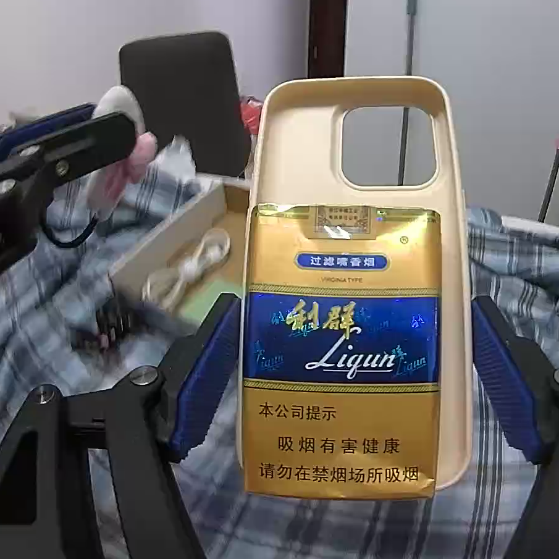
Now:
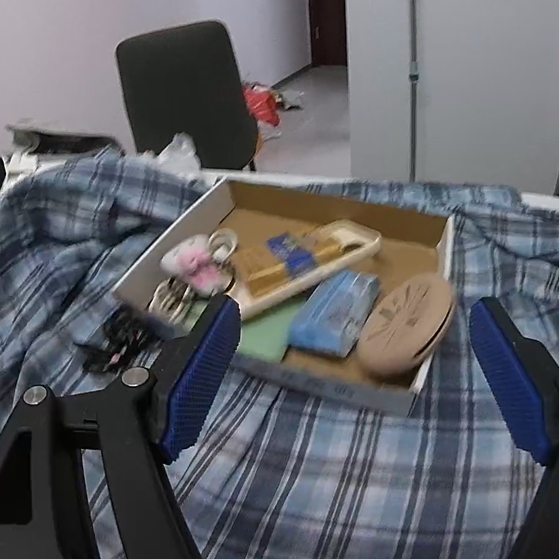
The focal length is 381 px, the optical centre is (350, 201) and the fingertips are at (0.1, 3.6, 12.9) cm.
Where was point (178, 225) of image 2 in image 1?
[173, 222]
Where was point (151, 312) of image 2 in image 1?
[143, 300]
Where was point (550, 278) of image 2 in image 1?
[524, 293]
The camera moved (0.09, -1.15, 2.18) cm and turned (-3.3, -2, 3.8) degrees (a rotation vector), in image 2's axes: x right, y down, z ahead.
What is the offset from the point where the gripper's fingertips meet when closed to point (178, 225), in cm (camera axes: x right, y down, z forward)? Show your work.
In image 1: (173, 222)
Lens distortion: too large to triangulate
Estimated depth ≈ 33.3 cm
Right of the camera ≈ -16.2 cm
Down from the camera ≈ 2.3 cm
Offset = (right, down, depth) - fingertips = (-16.2, 2.3, 33.3) - (0.1, 3.6, 12.9) = (-16.3, -1.3, 20.4) cm
Would the fingertips close on that exact spot? no
